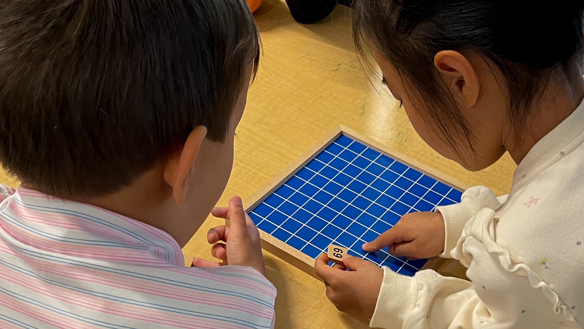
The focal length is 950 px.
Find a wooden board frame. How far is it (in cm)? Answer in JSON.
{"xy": [307, 158], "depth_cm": 127.6}
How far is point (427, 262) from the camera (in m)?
1.166
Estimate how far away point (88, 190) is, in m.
0.904
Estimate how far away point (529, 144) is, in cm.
104.0
